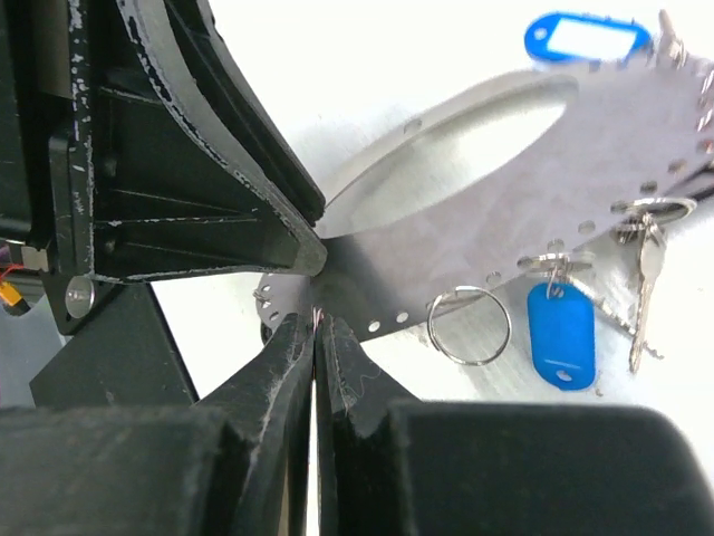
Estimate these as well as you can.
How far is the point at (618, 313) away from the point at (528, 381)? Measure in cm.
approx. 4.2 cm
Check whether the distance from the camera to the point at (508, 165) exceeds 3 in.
yes
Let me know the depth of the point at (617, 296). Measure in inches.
approx. 7.4 in
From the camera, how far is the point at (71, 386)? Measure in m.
approx. 0.318 m
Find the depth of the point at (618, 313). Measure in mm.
approx. 187 mm
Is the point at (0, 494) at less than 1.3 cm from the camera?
no
